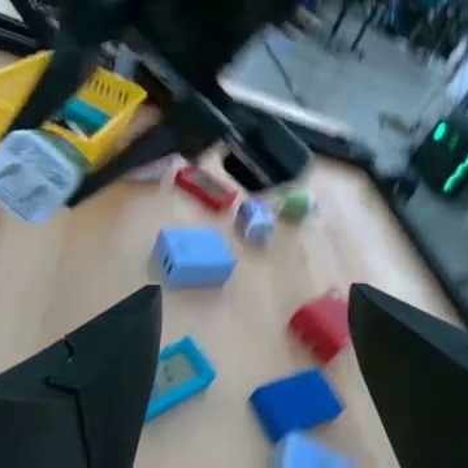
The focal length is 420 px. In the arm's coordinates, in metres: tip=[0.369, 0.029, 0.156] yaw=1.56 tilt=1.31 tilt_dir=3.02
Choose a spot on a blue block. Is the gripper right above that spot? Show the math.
Blue block: at (295, 403)
Going straight down, the gripper lands: below the picture
Gap right in the picture ≈ 0.106 m
Gap up in the picture ≈ 0.083 m
Picture right, in the arm's axes = (cos(yaw), sin(yaw)) = (cos(1.56), sin(1.56)) = (0.011, 1.000)
Picture up, in the arm's axes = (-sin(yaw), cos(yaw)) = (-1.000, 0.011)
Move = gap right * picture right + gap up * picture up = 0.106 * (0.011, 1.000) + 0.083 * (-1.000, 0.011) = (-0.082, 0.107) m
New position = tip + move = (0.369, 0.029) + (-0.082, 0.107) = (0.287, 0.136) m
Distance to move = sqrt((-0.082)^2 + 0.107^2) = 0.135 m
Lined up (within 0.02 m)? 0.135 >= 0.02, so no
